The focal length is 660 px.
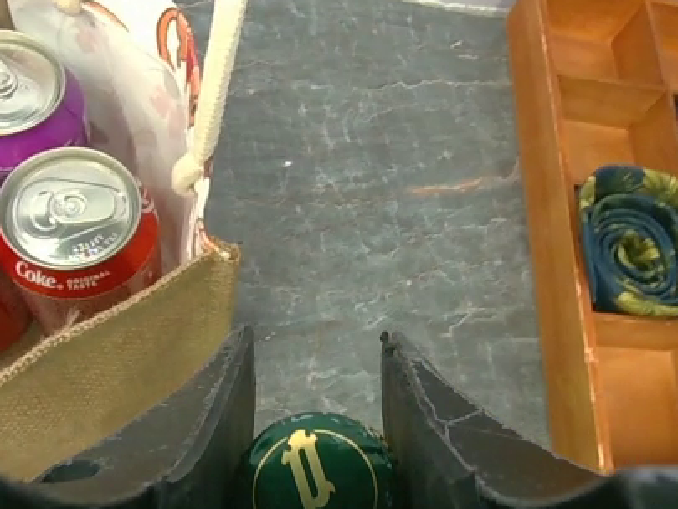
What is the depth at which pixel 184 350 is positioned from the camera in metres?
0.266

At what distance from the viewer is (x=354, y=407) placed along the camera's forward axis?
35.9cm

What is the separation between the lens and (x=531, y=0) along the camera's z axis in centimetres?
46.8

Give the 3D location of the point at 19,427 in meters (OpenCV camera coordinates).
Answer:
(-0.110, 0.059, 0.219)

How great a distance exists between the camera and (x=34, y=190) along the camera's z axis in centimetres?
25.3

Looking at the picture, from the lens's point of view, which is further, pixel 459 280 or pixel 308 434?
pixel 459 280

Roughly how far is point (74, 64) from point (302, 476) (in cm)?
27.9

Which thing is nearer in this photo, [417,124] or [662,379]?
[662,379]

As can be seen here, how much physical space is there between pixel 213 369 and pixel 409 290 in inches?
11.29

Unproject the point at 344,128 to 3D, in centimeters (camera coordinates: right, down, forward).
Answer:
(0.3, -8.4, 43.7)

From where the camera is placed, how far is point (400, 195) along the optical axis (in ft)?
1.393

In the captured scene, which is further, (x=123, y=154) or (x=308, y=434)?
(x=123, y=154)

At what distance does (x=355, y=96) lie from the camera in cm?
45.1

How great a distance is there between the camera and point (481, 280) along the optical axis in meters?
0.410

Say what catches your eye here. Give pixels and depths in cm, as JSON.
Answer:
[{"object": "bag", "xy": [62, 379], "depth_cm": 21.3}, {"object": "green bottle", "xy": [313, 493], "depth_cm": 10.2}]

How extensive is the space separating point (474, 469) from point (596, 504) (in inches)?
1.44

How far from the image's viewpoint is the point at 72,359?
206 millimetres

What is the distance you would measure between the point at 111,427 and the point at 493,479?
24.4 cm
